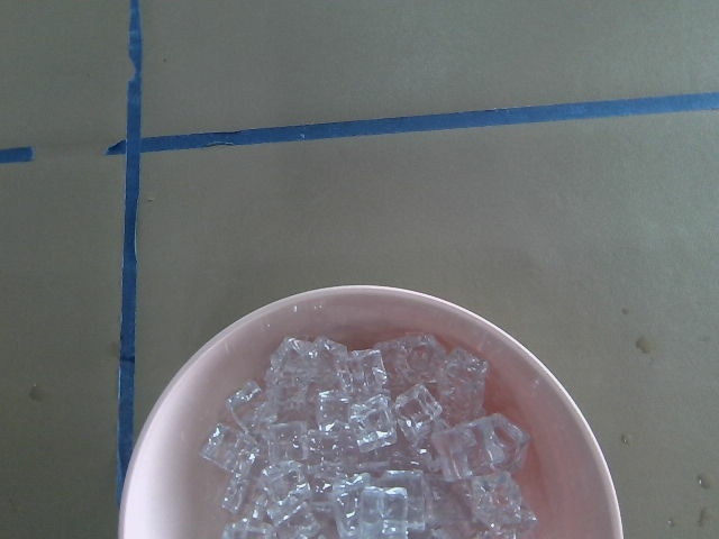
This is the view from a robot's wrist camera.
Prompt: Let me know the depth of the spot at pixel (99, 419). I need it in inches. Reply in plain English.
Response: That's 12.9 in.

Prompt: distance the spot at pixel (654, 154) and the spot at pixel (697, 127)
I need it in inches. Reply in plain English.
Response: Roughly 1.2 in in a straight line.

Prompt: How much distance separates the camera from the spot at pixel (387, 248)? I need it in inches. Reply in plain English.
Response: Maybe 12.6 in.

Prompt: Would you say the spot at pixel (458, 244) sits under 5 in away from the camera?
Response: No.

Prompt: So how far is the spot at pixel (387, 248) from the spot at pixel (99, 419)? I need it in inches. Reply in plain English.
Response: I get 8.3 in.

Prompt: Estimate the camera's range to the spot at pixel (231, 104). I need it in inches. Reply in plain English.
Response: Approximately 13.4 in.

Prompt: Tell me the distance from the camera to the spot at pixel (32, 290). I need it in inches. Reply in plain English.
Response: Estimated at 13.4 in.

